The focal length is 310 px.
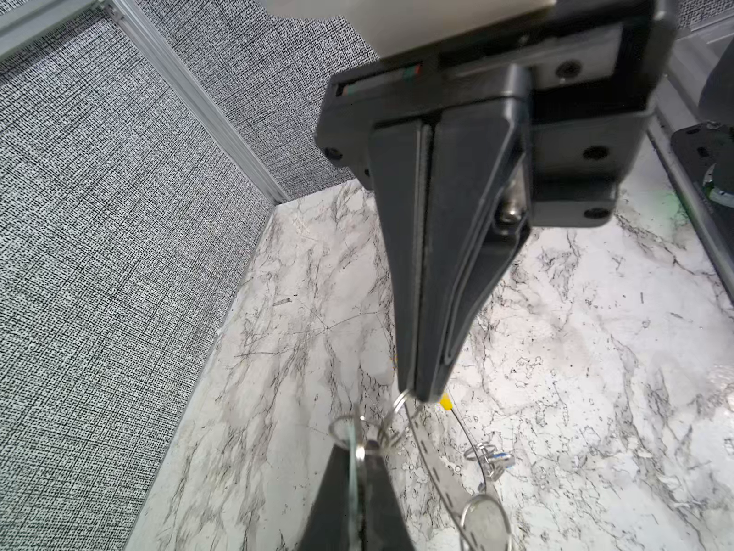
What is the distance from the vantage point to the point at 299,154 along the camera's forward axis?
752mm

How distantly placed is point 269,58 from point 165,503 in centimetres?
73.4

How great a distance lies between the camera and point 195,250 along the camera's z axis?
0.636 metres

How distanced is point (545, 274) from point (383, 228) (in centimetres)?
34.0

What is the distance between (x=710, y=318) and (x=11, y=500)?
2.624 feet

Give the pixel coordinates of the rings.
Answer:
[391, 430]

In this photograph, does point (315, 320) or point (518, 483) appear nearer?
point (518, 483)

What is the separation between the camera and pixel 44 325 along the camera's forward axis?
0.419 metres

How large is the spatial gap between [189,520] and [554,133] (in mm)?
556

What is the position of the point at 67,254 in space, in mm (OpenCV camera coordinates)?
(-463, -30, 453)

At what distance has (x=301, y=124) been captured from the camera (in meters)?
0.689

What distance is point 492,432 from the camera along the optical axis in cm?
30.5

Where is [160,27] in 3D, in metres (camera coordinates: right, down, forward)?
(-0.395, -0.440, 0.580)

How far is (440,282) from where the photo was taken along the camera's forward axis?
0.302 ft

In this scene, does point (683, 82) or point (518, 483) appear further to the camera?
point (683, 82)

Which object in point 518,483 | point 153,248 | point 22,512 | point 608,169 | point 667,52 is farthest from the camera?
point 153,248

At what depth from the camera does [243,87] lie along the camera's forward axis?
0.646m

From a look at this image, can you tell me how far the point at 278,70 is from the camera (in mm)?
607
